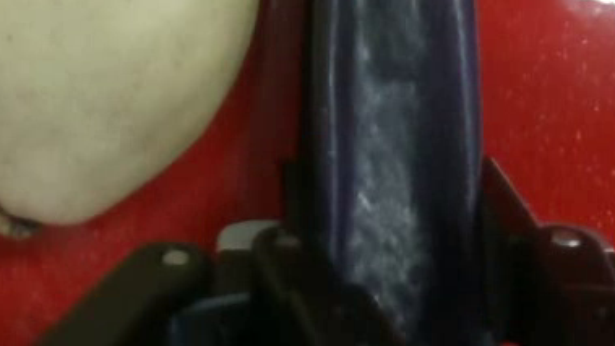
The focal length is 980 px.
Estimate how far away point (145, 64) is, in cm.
17.7
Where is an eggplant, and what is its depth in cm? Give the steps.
Location: (395, 95)
Edges: (314, 3), (473, 2)
Span in pixels = sqrt((473 - 314)^2 + (3 - 2)^2) = 159 px
Physical span: about 2.9 cm
Depth = focal length * physical span / span in pixels = 980 * 2.9 / 159 = 17.9 cm
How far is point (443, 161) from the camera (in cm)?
17.4
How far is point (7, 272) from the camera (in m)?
0.223
